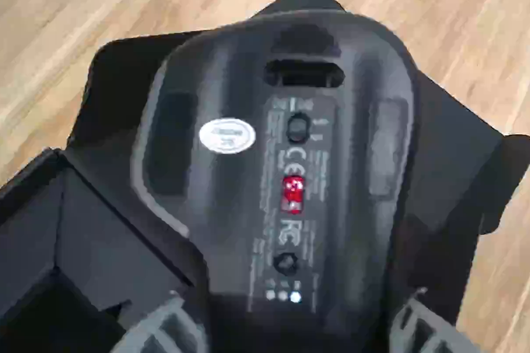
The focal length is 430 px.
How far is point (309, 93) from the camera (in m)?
0.113
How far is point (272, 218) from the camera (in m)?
0.108
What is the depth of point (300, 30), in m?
0.116
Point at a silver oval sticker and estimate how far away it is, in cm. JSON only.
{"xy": [225, 136], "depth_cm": 11.4}
